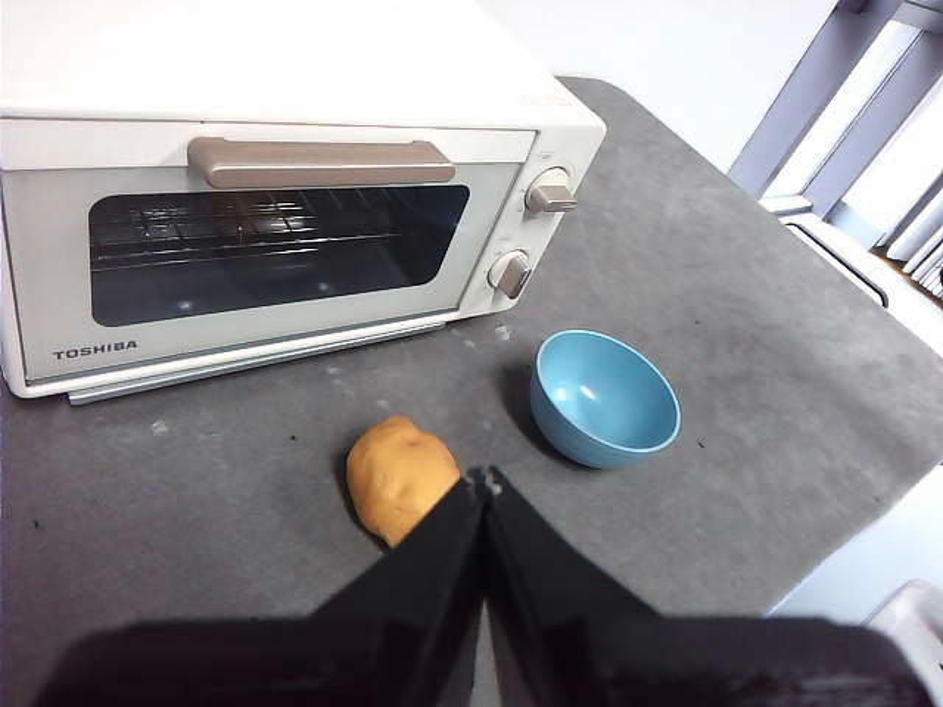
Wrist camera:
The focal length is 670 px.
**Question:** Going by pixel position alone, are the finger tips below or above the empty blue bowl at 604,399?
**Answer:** The finger tips appear below the empty blue bowl at 604,399 in the photo.

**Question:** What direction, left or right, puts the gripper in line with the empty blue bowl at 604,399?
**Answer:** For the empty blue bowl at 604,399, it's right.

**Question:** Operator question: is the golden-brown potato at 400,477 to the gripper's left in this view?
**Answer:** yep

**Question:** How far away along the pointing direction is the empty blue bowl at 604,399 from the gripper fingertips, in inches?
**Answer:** Something like 16.0 inches.

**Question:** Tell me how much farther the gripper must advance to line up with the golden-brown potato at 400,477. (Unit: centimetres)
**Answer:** Still 23.8 centimetres.

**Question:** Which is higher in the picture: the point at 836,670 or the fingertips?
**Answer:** The fingertips are higher in the picture.

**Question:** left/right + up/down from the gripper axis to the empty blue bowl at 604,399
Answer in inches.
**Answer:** Move the gripper 4.0 inches to the right and 6.3 inches down.

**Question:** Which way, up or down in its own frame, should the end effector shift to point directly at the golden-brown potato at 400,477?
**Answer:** You'd move down.

